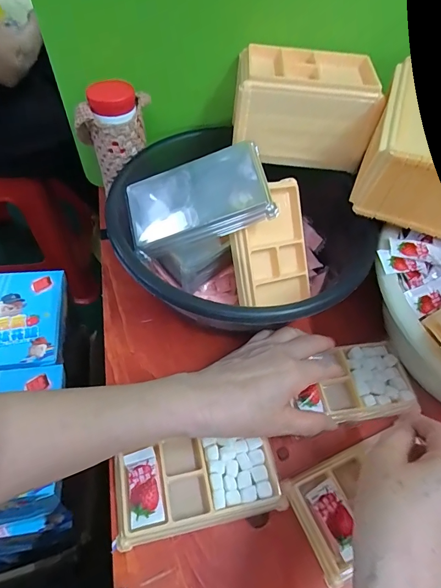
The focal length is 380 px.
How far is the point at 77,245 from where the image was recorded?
1374mm

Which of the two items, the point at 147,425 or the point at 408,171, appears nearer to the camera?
the point at 147,425

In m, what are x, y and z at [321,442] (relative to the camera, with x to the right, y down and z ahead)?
(0.095, 0.139, 0.355)

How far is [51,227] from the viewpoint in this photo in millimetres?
1244

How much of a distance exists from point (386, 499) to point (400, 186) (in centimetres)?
24.9

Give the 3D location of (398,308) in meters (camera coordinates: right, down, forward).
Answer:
(0.156, 0.012, 0.330)

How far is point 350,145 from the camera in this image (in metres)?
0.402

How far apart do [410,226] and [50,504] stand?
20.21 inches

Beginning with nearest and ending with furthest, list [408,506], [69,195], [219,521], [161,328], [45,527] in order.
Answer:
[408,506] → [219,521] → [161,328] → [45,527] → [69,195]

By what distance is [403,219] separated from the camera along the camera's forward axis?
1.187ft

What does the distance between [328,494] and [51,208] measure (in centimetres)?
114.2

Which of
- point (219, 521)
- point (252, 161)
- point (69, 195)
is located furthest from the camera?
point (69, 195)

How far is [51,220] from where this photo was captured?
1.217 metres

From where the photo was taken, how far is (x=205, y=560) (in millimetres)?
294

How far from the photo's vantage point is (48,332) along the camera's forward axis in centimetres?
54.2

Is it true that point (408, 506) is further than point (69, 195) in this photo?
No

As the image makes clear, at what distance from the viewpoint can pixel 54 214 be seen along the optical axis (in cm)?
120.3

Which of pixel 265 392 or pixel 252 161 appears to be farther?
pixel 252 161

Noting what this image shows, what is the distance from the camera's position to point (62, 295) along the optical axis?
58.0 centimetres

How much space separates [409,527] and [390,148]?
0.884 feet

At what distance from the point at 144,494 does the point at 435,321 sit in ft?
0.946

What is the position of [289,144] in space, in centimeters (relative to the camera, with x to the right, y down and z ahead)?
(7.3, -15.9, 40.2)

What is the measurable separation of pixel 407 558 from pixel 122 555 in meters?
0.207
